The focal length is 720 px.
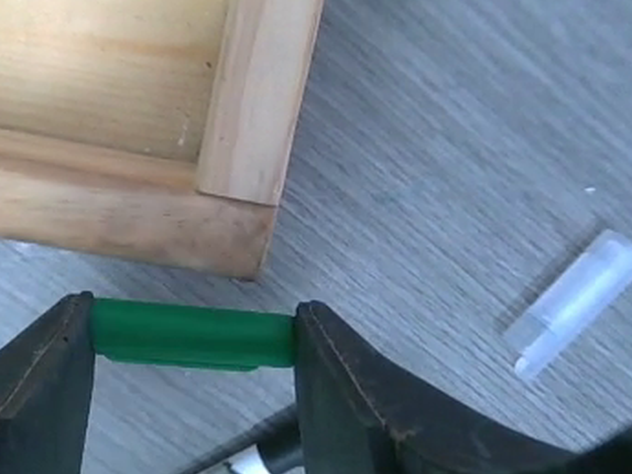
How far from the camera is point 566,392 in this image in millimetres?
214

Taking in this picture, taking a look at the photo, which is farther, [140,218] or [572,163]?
[572,163]

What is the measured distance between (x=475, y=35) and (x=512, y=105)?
20 millimetres

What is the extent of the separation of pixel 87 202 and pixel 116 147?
4.7cm

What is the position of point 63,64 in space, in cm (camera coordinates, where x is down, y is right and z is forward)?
(-4.2, -6.1, 16.7)

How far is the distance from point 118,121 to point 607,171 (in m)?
0.13

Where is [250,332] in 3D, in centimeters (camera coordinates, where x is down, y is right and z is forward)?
(1.9, -1.4, 14.7)

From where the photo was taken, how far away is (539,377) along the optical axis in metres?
0.21

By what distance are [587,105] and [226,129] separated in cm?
10.9

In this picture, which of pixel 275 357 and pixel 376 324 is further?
pixel 376 324

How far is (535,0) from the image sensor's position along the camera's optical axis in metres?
0.19

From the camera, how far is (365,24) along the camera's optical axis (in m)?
0.18

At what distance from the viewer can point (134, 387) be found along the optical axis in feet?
0.64

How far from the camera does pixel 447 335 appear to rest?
20.5cm

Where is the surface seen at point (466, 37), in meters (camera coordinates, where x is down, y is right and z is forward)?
(-0.050, 0.037, 0.188)

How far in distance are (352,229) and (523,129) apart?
2.00 inches

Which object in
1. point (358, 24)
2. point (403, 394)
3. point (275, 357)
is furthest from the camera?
point (358, 24)

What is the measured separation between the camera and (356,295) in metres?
0.20

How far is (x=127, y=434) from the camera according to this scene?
0.646 feet

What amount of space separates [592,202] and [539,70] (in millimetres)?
38

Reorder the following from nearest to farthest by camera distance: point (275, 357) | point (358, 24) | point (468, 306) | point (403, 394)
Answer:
1. point (403, 394)
2. point (275, 357)
3. point (358, 24)
4. point (468, 306)

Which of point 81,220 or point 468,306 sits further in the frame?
point 468,306

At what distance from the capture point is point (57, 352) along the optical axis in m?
0.11
